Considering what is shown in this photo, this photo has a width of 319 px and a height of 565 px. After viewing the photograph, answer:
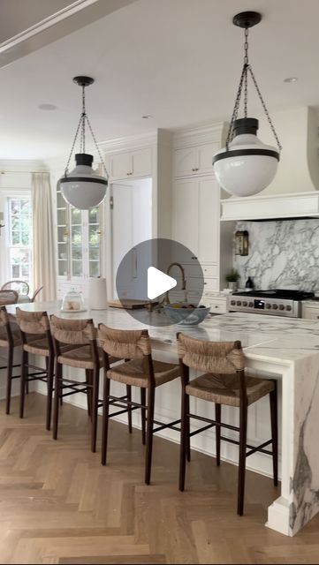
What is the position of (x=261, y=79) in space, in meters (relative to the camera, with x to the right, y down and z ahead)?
(0.80, -1.59, 3.71)

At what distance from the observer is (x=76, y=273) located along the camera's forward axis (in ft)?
22.6

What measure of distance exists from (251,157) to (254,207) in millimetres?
2295

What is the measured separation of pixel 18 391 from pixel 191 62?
3.12m

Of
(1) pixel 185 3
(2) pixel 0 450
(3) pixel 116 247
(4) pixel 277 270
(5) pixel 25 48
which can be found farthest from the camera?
(3) pixel 116 247

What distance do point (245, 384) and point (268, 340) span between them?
1.25 feet

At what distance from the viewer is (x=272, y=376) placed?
8.96 ft

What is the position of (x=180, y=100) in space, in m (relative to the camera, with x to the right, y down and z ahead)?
(0.19, -1.64, 4.26)

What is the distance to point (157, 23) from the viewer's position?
2850mm

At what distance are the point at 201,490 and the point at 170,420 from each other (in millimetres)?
690

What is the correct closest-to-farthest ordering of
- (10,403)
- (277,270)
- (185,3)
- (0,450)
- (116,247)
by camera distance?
(185,3) → (0,450) → (10,403) → (277,270) → (116,247)

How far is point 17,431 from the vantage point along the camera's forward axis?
344cm

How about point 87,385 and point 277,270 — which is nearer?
point 87,385

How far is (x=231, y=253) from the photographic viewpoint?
211 inches

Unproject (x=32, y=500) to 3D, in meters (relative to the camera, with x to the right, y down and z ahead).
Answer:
(-0.67, 1.15, 2.50)

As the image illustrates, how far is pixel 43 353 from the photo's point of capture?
352cm

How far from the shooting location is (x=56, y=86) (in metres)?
3.87

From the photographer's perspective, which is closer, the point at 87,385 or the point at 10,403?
the point at 87,385

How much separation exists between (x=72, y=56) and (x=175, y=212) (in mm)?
2497

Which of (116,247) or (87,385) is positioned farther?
(116,247)

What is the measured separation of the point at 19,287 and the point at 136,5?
5.74 metres

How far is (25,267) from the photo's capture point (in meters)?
7.79

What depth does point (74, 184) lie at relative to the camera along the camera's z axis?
345cm
